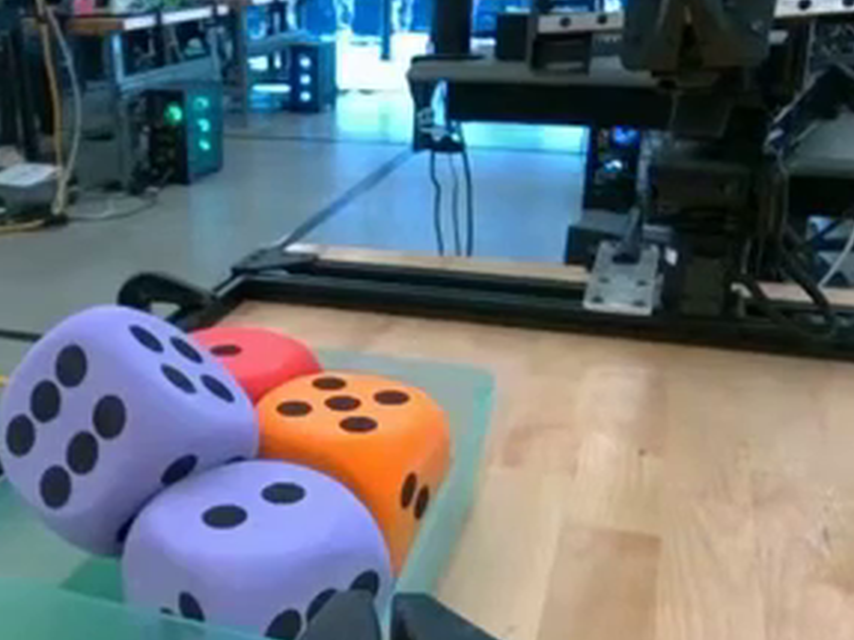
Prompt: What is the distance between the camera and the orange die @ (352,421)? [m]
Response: 0.435 meters

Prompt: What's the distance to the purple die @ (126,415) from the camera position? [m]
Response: 0.379 meters

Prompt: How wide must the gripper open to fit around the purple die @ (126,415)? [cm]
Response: 9.7 centimeters

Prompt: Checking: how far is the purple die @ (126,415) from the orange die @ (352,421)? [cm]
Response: 10.8 centimeters

